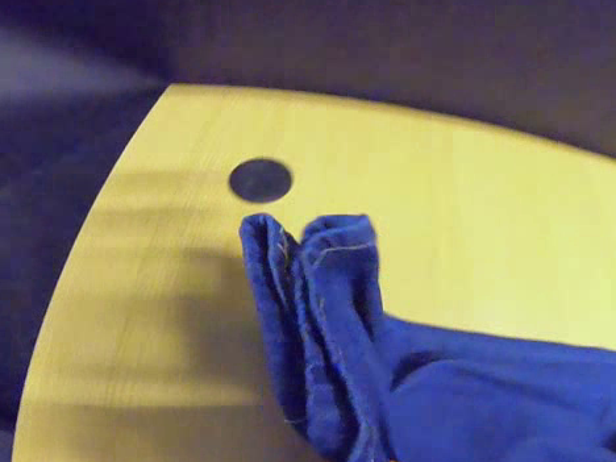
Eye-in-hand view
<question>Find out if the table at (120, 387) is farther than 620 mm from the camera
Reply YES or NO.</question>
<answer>NO</answer>
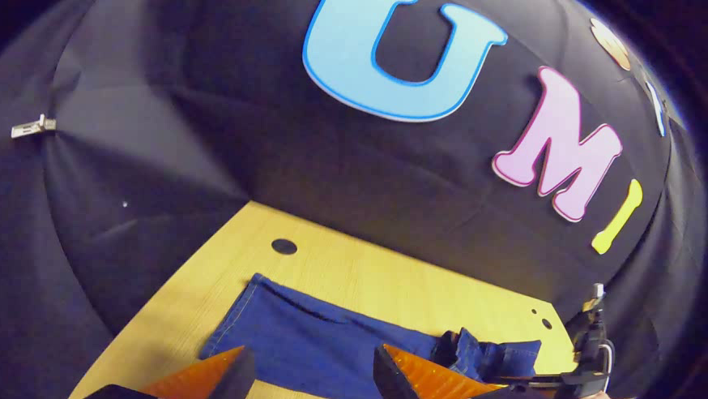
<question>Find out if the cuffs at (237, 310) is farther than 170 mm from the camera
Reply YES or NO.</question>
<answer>YES</answer>
